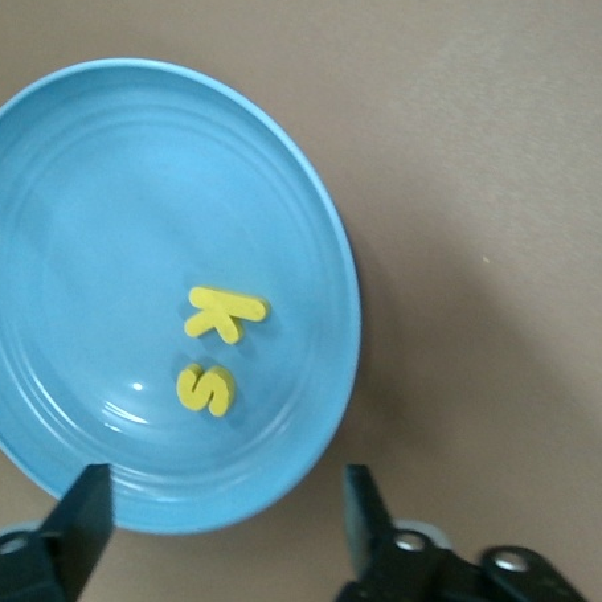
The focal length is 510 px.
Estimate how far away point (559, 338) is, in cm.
18.5
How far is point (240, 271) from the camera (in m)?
0.212
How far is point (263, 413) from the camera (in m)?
0.215
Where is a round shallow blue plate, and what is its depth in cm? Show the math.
Position in the image: (130, 184)
Edges: (148, 61), (148, 531)
Apparent size = 531 - 61 = 470 px
Physical size ≈ 19.4 cm
Depth = focal length × physical size / apparent size = 510 × 19.4 / 470 = 21.1 cm
